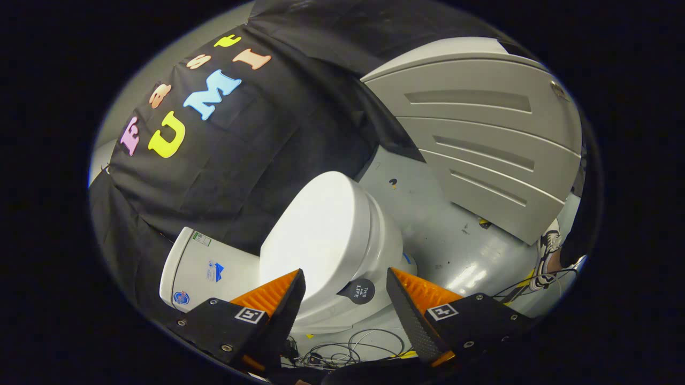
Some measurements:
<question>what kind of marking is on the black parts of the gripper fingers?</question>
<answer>Each one has a square black-and-white fiducial-style tag.</answer>
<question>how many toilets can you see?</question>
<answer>There is one toilet.</answer>
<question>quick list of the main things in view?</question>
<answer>toilet, black cloth, colored letters, grey panelled object, cables, gripper fingers</answer>
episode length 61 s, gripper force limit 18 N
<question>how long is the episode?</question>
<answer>The episode is 61 s long.</answer>
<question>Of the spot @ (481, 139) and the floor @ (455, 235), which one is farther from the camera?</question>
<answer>the floor</answer>
